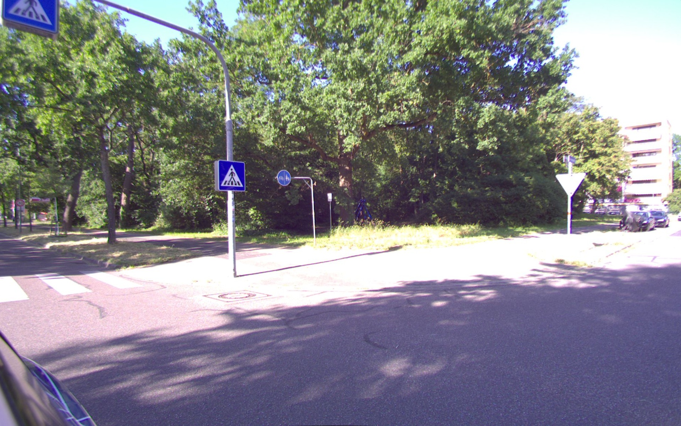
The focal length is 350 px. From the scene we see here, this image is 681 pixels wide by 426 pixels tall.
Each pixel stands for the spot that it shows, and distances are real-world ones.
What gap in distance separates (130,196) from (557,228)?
38.6 meters

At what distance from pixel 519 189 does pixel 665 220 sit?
13.7 m

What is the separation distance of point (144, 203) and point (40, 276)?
29617 millimetres

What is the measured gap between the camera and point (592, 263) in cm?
1041

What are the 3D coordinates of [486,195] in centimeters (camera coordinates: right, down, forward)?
(1163, -124, 2713)

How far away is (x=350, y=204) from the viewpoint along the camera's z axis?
21.8 meters

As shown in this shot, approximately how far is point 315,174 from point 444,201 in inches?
459

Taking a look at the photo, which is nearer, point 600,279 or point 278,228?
point 600,279

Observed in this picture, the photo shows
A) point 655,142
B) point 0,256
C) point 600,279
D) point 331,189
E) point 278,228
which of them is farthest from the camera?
point 655,142

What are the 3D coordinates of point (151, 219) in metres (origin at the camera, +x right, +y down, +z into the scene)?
(-17.72, 0.71, 34.22)

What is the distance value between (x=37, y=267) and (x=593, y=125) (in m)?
48.8

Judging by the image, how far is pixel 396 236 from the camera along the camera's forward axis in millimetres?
17289

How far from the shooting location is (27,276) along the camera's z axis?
9.48m

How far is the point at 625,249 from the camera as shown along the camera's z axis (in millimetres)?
13939

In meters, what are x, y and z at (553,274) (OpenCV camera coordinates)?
(5.57, 1.55, 9.01)

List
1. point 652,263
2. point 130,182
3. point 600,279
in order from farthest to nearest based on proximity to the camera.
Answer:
1. point 130,182
2. point 652,263
3. point 600,279

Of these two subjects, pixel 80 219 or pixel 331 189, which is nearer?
pixel 331 189

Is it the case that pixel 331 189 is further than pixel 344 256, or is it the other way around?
pixel 331 189

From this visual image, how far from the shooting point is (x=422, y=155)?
3340 centimetres

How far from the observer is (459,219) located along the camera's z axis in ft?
88.9

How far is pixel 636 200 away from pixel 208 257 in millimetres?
91927

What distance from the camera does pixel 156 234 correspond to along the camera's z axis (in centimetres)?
2641

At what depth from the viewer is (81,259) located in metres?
13.8
